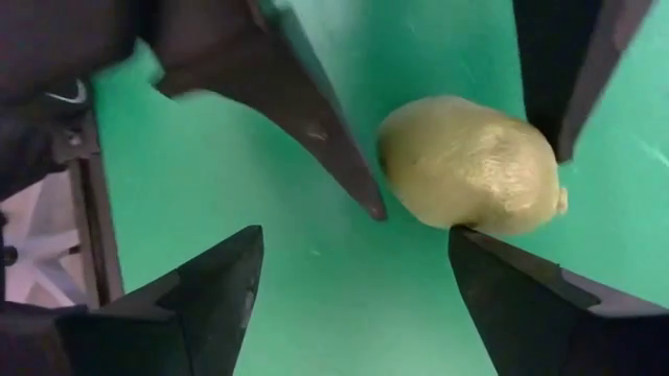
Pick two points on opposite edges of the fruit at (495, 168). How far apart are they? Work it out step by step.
Real size: about 5.6 cm
Edges: (379, 152), (559, 178)
Size in pixels = sqrt((559 - 379)^2 + (178 - 152)^2) = 182 px
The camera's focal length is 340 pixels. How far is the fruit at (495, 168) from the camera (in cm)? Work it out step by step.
Depth = focal length * real size / size in pixels = 340 * 5.6 / 182 = 10.5 cm
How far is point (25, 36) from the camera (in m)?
0.062
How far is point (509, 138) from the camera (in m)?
0.099
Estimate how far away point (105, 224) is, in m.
0.170
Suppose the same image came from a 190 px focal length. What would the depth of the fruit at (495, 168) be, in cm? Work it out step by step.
Depth = focal length * real size / size in pixels = 190 * 5.6 / 182 = 5.8 cm
